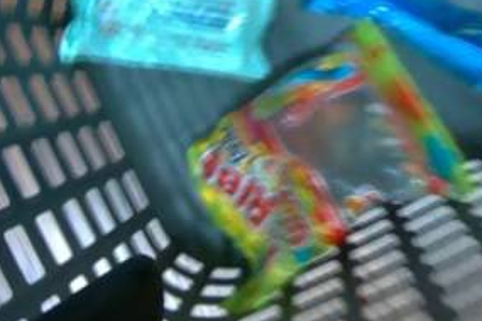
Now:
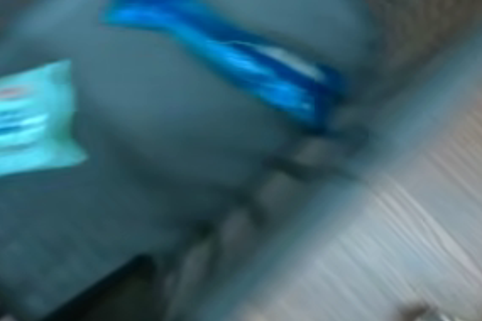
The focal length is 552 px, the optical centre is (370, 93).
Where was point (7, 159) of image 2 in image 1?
[194, 55]
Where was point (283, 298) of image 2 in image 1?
hidden
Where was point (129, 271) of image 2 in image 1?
on the gripper
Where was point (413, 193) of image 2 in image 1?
out of view
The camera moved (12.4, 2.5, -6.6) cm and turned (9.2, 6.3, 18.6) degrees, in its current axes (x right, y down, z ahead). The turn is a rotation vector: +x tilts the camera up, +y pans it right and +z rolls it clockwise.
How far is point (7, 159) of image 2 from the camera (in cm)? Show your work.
Same point in image 1: (194, 55)
Lens distortion: small
Without the rotation = (194, 55) rotated by (-9.2, -6.3, -18.6) degrees = (135, 214)
Shift in x = 135 − 7 = 128 px
Pixels from centre = 135 − 370 = -235 px
Depth = (focal length × move right − pixels from centre × move ahead) / shift = (552 × 12.4 − (-235) × (-6.6)) / 128 = (6844.8 − 1551) / 128 = 5293.8 / 128 = 41.4 cm
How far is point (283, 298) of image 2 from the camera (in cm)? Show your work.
Same point in image 1: hidden, so can't triangulate
Depth ≈ 46.8 cm
